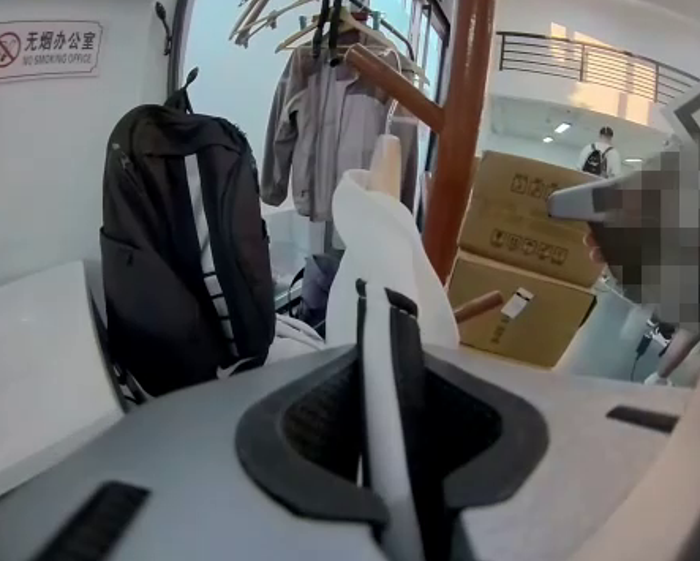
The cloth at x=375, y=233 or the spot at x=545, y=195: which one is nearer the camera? the cloth at x=375, y=233
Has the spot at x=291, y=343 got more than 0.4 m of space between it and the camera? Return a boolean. true
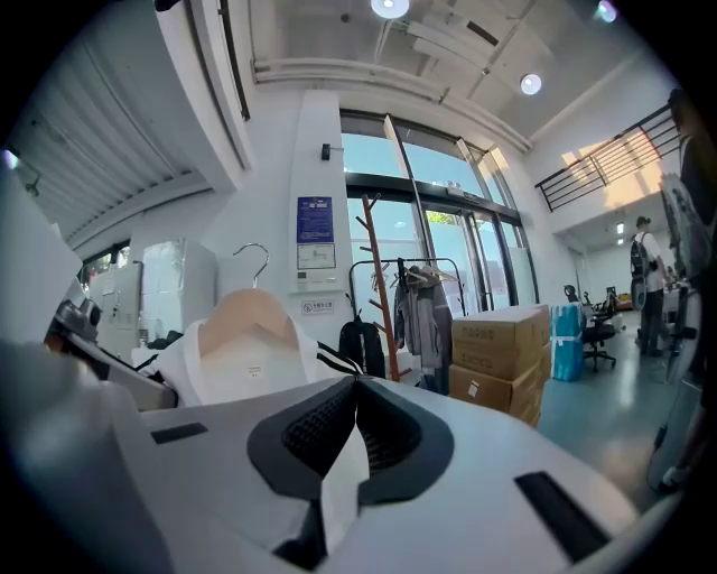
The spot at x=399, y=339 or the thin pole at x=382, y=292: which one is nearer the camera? the thin pole at x=382, y=292
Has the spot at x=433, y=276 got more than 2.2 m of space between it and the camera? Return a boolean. false
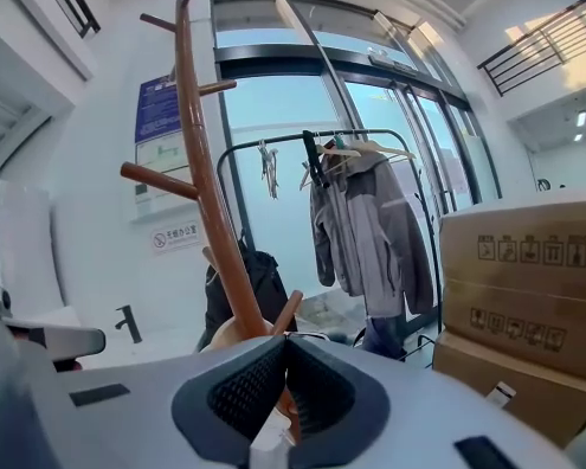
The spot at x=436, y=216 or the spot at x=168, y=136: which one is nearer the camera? the spot at x=168, y=136
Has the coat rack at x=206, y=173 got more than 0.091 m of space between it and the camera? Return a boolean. true
